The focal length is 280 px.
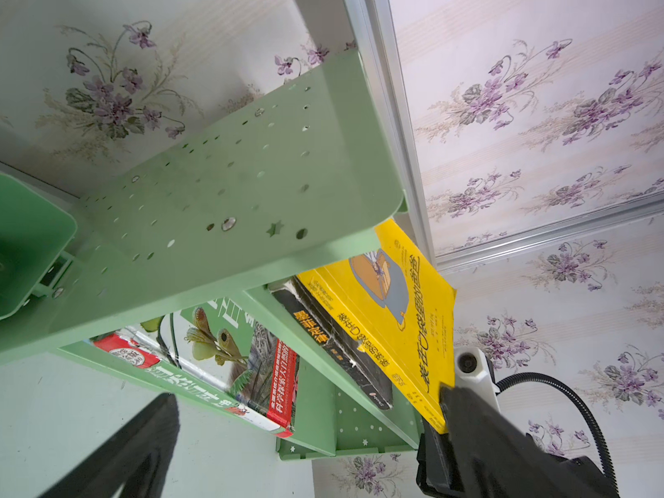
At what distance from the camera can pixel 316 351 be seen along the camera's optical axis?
0.629 feet

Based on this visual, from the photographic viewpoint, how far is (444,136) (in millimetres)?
428

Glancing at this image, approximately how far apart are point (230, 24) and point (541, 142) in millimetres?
487

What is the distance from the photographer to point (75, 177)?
0.324 m

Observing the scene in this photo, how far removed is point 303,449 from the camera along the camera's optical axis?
0.539m

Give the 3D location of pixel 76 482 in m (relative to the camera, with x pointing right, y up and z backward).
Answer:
(-0.055, -0.047, -0.058)

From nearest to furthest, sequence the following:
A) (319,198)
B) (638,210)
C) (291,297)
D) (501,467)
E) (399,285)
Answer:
1. (501,467)
2. (319,198)
3. (291,297)
4. (399,285)
5. (638,210)

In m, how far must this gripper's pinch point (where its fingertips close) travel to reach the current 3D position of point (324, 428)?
0.469

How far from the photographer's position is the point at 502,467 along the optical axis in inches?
2.94

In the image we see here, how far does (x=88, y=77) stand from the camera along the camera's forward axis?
256mm

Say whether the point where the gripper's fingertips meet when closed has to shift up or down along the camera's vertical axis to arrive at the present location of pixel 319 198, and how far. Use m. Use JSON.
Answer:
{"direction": "up", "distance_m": 0.072}

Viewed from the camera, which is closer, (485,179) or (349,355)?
(349,355)

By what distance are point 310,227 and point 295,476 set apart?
65.6 cm

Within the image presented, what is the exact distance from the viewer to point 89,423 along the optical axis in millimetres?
279

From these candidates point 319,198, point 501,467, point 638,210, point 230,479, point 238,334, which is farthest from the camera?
point 638,210

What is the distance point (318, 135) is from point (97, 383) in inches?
13.70

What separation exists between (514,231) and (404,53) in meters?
0.563

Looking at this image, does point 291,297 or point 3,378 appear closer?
point 291,297

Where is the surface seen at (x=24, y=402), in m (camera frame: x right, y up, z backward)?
(-0.280, -0.130, -0.238)

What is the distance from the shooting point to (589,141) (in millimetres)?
490

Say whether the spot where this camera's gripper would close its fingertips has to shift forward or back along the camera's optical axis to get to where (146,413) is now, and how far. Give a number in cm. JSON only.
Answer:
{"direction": "back", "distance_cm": 1.7}

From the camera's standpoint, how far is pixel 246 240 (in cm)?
13.5

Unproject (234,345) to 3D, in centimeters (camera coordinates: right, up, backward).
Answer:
(-10.2, -9.3, -28.5)

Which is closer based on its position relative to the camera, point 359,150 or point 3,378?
point 359,150

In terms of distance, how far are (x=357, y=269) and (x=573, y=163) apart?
550mm

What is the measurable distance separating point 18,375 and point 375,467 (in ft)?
2.344

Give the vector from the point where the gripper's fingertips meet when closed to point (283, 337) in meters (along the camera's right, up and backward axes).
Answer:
(-0.025, -0.001, -0.075)
